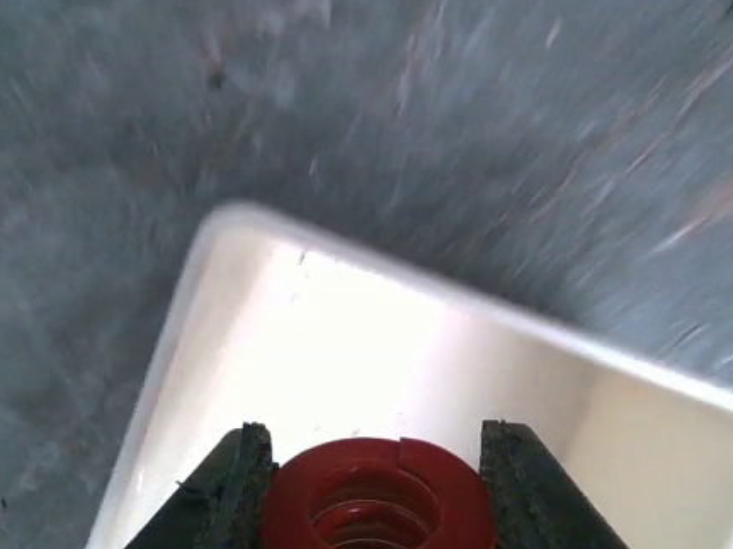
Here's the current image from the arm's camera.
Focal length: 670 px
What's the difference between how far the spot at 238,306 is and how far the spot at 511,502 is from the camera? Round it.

11 centimeters

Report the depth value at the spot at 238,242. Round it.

19 centimeters

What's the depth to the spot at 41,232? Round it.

19 centimeters

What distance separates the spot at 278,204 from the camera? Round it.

19 centimeters

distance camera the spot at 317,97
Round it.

19 centimeters

